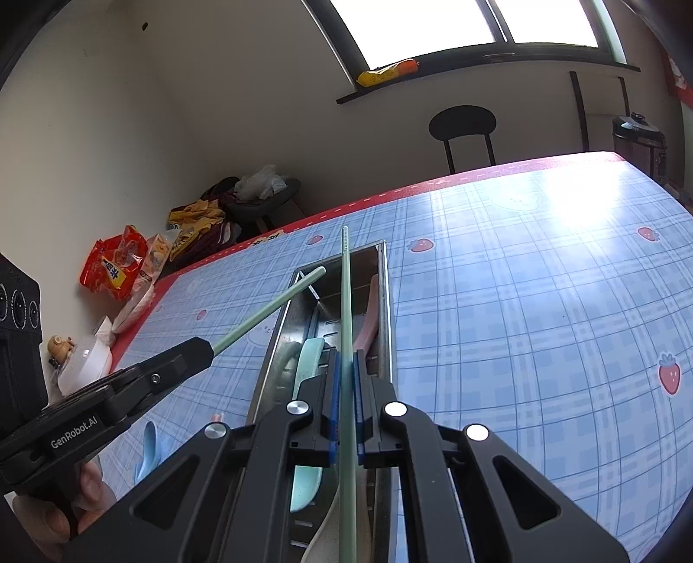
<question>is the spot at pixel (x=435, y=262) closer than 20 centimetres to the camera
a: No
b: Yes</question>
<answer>a</answer>
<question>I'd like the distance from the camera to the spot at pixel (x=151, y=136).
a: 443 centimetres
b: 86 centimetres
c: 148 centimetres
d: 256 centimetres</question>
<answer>b</answer>
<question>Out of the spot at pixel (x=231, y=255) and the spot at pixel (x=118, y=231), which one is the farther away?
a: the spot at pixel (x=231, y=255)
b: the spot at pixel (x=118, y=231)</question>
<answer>b</answer>
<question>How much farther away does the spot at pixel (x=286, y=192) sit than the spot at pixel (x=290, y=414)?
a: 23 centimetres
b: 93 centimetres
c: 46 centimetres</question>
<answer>b</answer>
